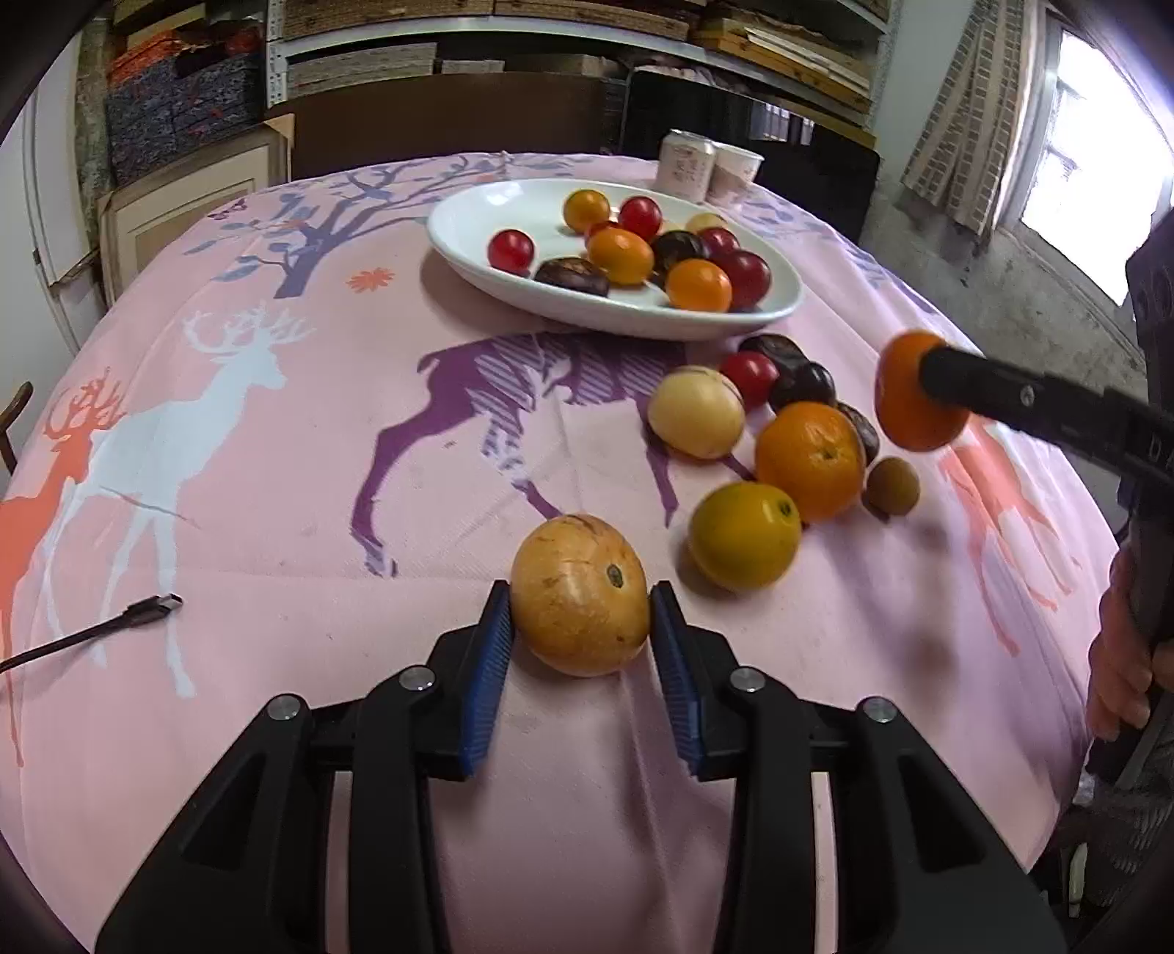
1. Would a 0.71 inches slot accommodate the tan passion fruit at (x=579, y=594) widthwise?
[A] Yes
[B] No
B
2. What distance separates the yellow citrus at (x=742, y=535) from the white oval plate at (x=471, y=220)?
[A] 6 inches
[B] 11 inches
B
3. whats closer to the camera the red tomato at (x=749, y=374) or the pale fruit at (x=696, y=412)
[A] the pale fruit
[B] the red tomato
A
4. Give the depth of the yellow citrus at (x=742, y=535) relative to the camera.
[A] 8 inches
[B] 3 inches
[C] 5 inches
C
